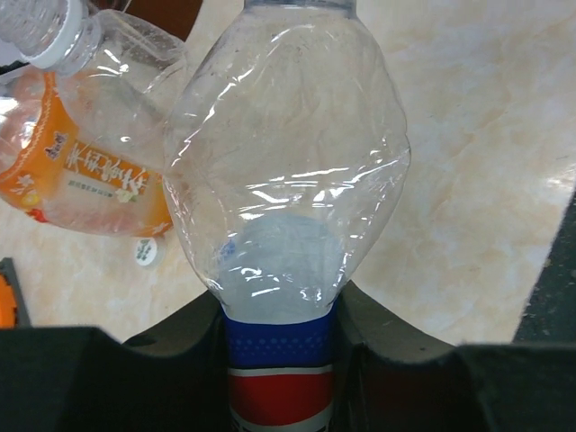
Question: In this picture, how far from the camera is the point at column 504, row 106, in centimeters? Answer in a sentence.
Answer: In this image, the depth of the point at column 504, row 106 is roughly 25 cm.

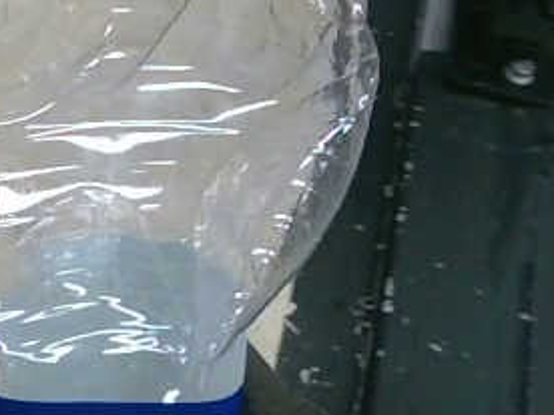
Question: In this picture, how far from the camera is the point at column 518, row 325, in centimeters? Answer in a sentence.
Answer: In this image, the depth of the point at column 518, row 325 is roughly 39 cm.

